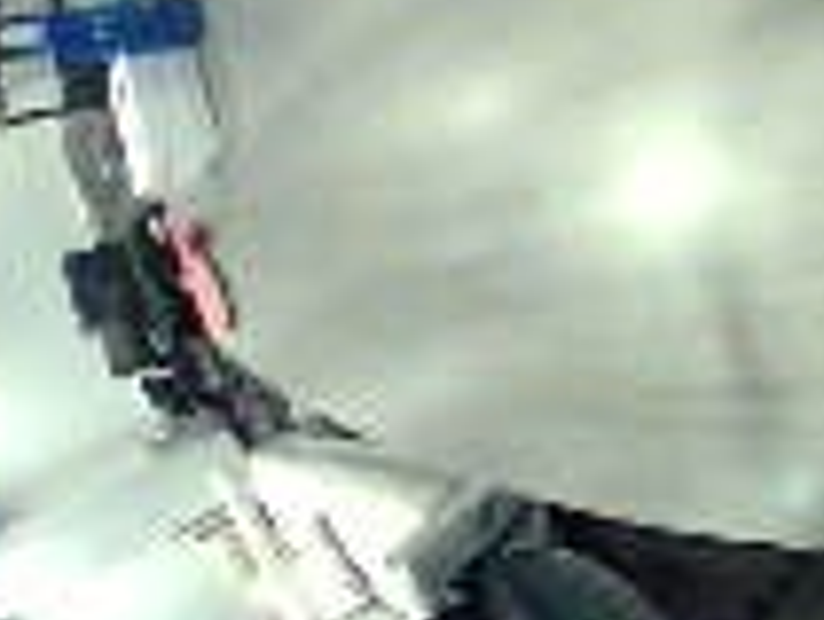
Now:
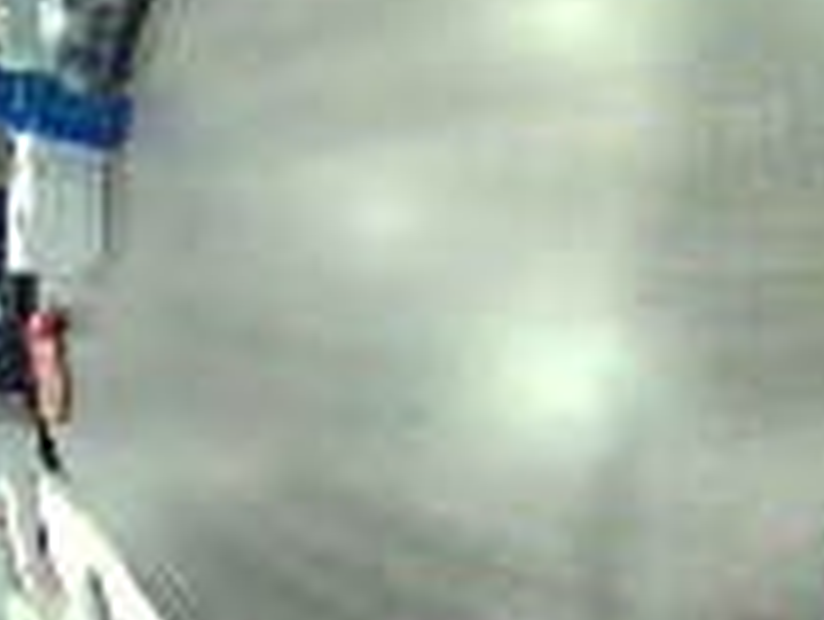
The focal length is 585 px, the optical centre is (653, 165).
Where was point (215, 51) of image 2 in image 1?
out of view
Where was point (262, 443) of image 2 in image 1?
[398, 156]
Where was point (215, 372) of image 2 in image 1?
[344, 135]
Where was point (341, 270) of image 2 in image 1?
out of view
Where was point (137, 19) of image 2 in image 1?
out of view
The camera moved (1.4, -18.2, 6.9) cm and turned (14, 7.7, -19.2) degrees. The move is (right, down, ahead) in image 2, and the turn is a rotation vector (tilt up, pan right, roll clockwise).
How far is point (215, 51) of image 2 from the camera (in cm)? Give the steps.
In image 1: out of view, so can't triangulate
Estimated depth ≈ 47.0 cm
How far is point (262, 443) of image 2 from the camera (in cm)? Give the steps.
In image 1: (398, 156)
Lens distortion: too large to triangulate
Estimated depth ≈ 35.1 cm
